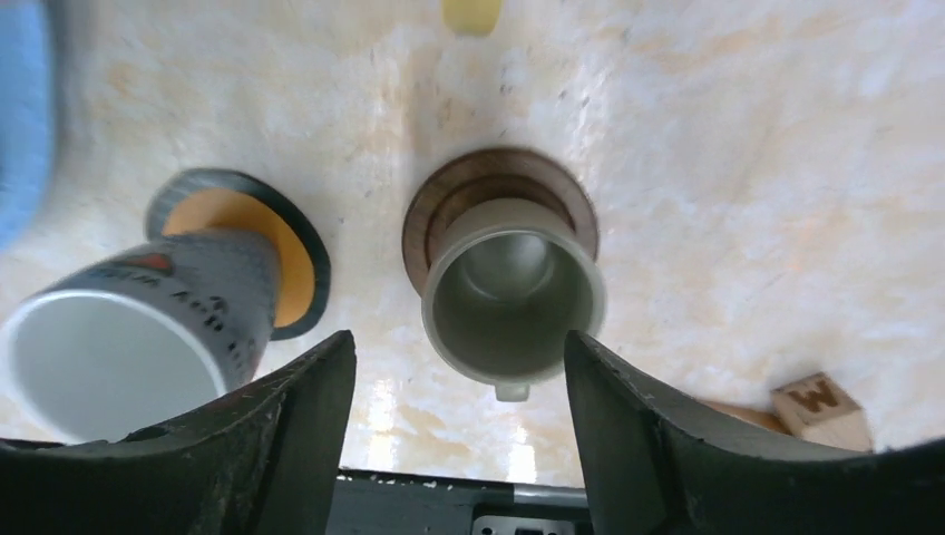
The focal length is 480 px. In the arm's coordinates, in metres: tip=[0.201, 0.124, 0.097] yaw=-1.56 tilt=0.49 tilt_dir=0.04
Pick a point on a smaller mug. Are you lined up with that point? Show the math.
Smaller mug: at (136, 340)
Where the gripper would land: (466, 250)
Error right in the picture ≈ -0.099 m
Error up in the picture ≈ 0.000 m
Picture right, in the arm's axes = (cos(yaw), sin(yaw)) = (cos(-1.56), sin(-1.56)) = (0.011, -1.000)
Picture up, in the arm's axes = (-sin(yaw), cos(yaw)) = (1.000, 0.011)
Move = error right · picture right + error up · picture up = -0.099 · (0.011, -1.000) + 0.000 · (1.000, 0.011) = (-0.001, 0.099) m
Goal = tip + move = (0.201, 0.124) + (-0.001, 0.099) = (0.200, 0.223) m
Distance to move = √((-0.001)² + 0.099²) = 0.099 m
Lined up (within 0.02 m)? 0.099 ≥ 0.02, so no
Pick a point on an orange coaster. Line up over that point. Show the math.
Orange coaster: at (211, 197)
Where the gripper would land: (466, 250)
Error right in the picture ≈ -0.115 m
Error up in the picture ≈ 0.024 m
Picture right, in the arm's axes = (cos(yaw), sin(yaw)) = (cos(-1.56), sin(-1.56)) = (0.011, -1.000)
Picture up, in the arm's axes = (-sin(yaw), cos(yaw)) = (1.000, 0.011)
Move = error right · picture right + error up · picture up = -0.115 · (0.011, -1.000) + 0.024 · (1.000, 0.011) = (0.023, 0.115) m
Goal = tip + move = (0.201, 0.124) + (0.023, 0.115) = (0.224, 0.239) m
Distance to move = √(0.023² + 0.115²) = 0.117 m
Lined up before the move (within 0.02 m)? 0.117 ≥ 0.02, so no
